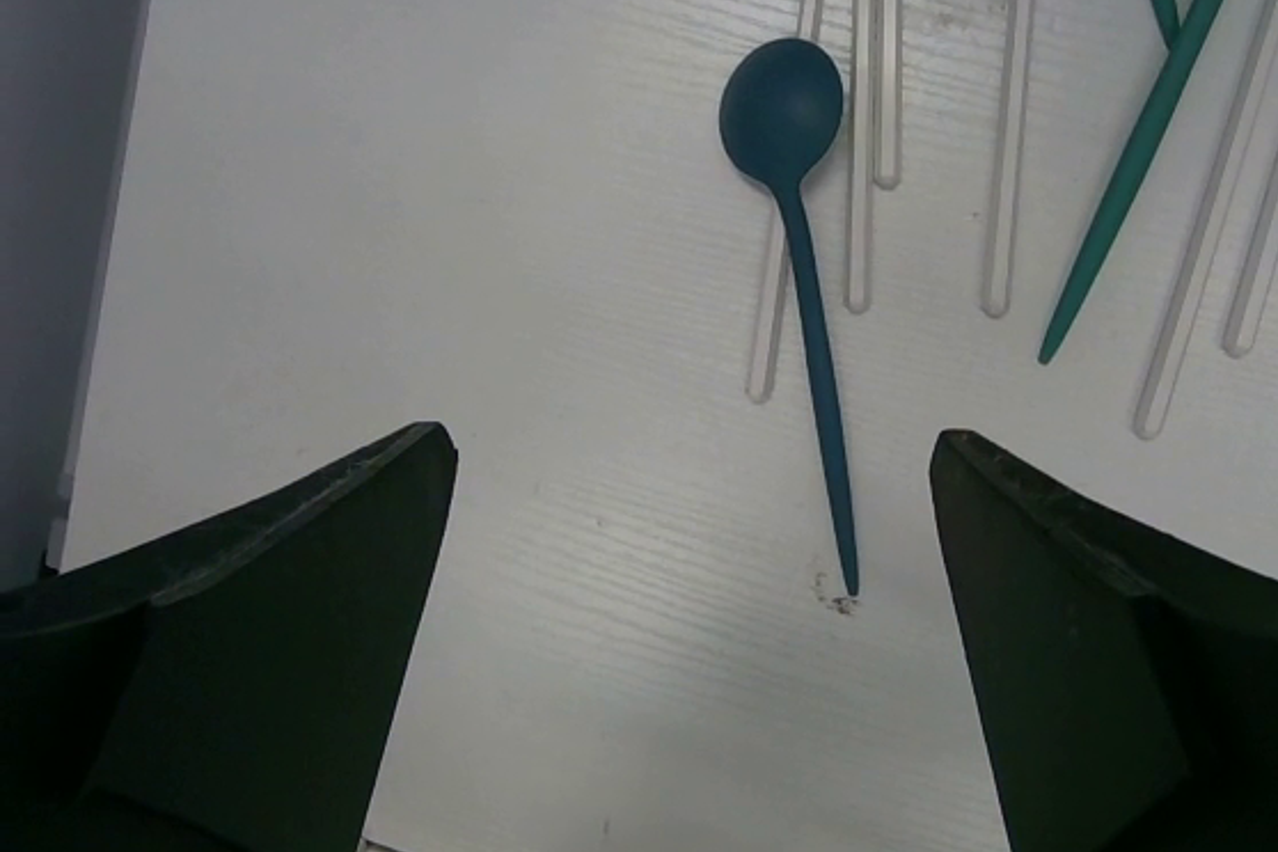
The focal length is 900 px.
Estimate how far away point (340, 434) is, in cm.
31.2
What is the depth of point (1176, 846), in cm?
7.4
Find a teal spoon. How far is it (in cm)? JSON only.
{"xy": [782, 113], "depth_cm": 26.2}
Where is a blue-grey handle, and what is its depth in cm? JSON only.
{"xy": [795, 225], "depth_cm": 27.2}
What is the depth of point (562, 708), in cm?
30.6
